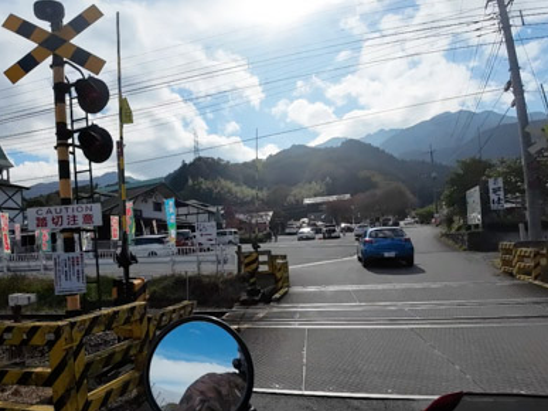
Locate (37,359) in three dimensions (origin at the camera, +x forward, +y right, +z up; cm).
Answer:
(670, -341, -221)

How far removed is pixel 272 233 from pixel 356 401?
176 feet

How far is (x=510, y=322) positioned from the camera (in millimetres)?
8948

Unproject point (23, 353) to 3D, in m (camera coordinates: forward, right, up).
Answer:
(7.34, -3.96, -2.34)

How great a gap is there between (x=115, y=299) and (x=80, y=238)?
122cm

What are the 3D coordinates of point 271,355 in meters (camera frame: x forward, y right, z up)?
(6.91, -0.06, -2.10)

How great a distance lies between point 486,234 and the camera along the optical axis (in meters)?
24.9

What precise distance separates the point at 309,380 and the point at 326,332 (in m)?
2.78

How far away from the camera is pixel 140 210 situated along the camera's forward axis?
4985cm

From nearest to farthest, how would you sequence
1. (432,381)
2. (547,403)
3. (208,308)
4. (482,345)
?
1. (547,403)
2. (432,381)
3. (482,345)
4. (208,308)

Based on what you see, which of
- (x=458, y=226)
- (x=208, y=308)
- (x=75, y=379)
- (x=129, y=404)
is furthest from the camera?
(x=458, y=226)

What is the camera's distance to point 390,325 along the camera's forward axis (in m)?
8.93

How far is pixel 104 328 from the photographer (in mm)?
4534

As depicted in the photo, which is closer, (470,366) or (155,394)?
(155,394)

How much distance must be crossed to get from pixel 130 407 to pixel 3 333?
1.41 metres

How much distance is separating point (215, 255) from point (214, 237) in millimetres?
1725

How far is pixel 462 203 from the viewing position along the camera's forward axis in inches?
1306

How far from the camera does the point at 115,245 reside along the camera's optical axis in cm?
2010

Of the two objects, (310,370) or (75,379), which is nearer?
(75,379)

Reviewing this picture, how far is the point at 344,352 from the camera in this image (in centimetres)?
700

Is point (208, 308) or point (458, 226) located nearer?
point (208, 308)

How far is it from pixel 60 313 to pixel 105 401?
311 inches

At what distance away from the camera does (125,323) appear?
491 centimetres
